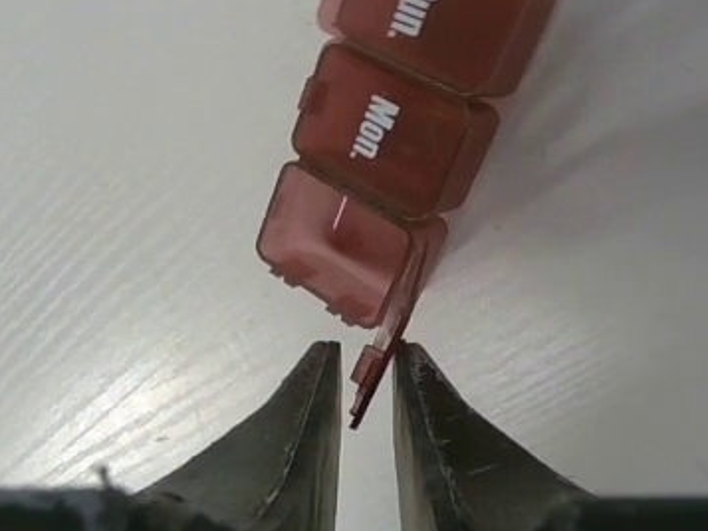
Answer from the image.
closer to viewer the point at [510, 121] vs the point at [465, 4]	the point at [465, 4]
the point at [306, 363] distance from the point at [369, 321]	1.6 inches
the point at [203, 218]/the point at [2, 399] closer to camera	the point at [203, 218]
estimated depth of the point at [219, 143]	8.3 inches
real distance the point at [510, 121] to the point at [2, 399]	8.1 inches
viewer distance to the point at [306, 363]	5.1 inches
